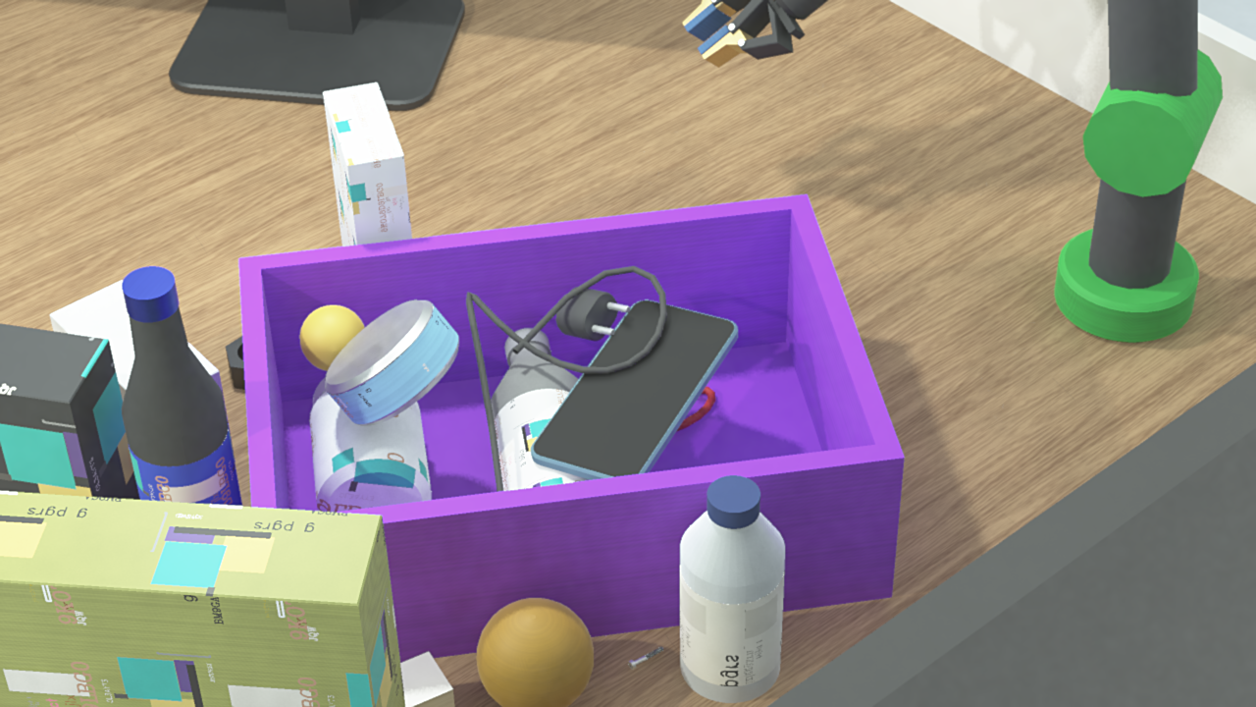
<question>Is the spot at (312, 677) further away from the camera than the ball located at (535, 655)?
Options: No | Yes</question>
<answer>No</answer>
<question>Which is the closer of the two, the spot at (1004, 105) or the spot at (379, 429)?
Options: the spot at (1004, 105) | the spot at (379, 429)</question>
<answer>the spot at (379, 429)</answer>
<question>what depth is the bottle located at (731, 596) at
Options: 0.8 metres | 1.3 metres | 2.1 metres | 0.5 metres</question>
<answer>1.3 metres</answer>
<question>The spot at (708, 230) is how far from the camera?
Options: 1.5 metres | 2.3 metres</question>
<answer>1.5 metres</answer>
